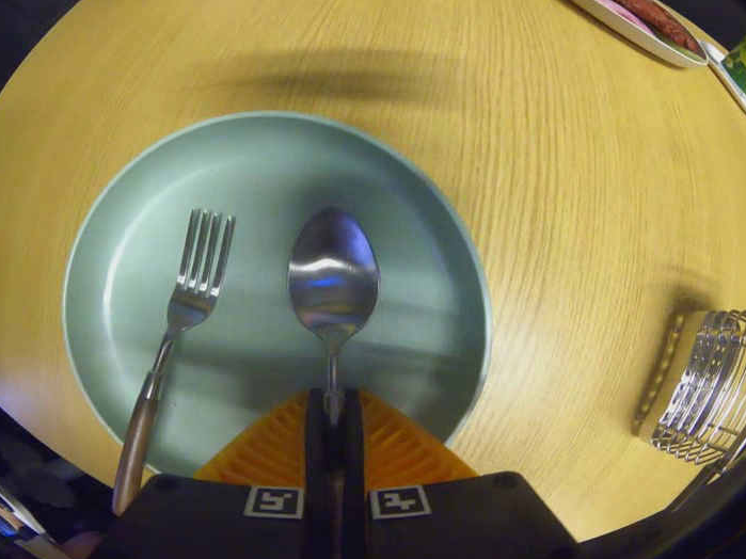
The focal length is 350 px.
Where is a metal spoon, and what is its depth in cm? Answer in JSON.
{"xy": [332, 266], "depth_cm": 14.6}
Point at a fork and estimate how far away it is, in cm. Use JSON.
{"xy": [194, 298], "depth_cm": 16.3}
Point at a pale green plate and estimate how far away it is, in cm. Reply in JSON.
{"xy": [260, 168], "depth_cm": 16.3}
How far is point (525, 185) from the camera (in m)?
0.16
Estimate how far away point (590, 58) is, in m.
0.16
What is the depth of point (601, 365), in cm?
13.9
